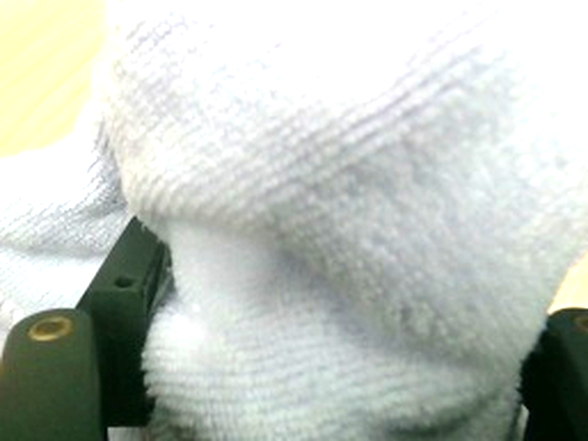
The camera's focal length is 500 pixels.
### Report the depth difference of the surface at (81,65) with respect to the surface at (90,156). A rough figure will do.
The surface at (81,65) is 7 inches farther back.

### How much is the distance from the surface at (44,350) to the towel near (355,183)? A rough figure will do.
Best guess: 2 inches.

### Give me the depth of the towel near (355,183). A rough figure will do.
That's 2 inches.

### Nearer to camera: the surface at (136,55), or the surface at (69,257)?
Going with the surface at (136,55).

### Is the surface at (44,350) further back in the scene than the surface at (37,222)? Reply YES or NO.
NO

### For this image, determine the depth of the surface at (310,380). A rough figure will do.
3 inches or so.

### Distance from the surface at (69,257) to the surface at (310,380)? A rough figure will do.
Around 2 inches.

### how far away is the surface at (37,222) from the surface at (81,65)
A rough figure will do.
It's about 9 inches.

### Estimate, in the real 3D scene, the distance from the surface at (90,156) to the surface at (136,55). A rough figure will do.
Close to 1 inch.

